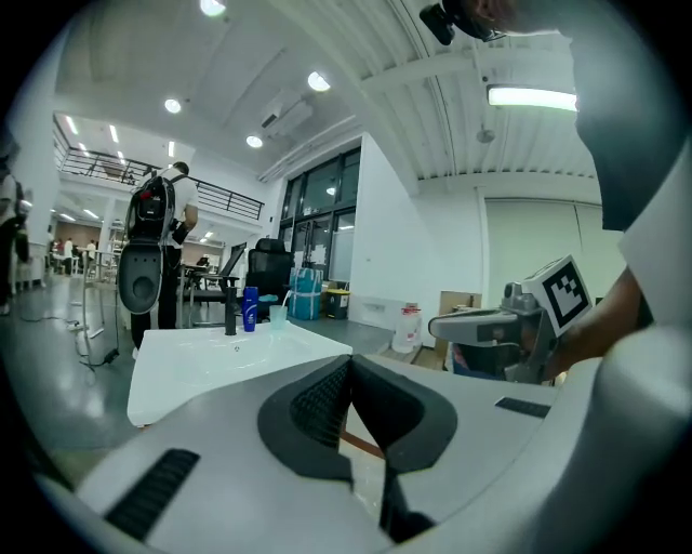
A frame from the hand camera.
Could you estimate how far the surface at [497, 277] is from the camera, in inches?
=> 75.9
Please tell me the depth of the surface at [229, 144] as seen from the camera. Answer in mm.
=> 3859
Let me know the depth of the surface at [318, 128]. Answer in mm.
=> 3809
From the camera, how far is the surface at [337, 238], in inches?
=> 158.6
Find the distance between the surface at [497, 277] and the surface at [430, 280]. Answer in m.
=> 1.043
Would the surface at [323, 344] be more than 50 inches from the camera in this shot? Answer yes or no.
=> No
